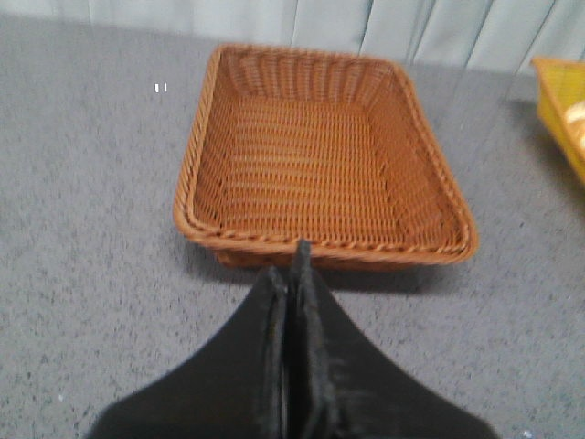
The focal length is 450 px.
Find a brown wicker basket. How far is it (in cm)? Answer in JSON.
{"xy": [313, 146], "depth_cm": 51.8}
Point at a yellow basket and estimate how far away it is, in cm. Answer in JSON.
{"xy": [561, 78], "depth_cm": 62.0}
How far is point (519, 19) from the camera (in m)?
0.720
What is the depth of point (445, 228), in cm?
39.0
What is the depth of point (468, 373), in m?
0.346
